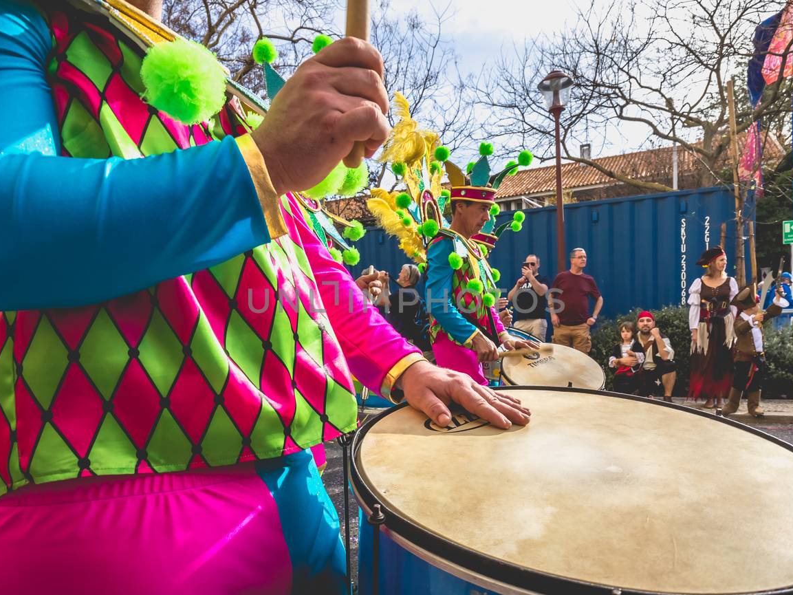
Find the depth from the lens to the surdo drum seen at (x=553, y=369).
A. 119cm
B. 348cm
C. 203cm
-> B
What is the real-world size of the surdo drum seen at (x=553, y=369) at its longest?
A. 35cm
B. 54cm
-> B
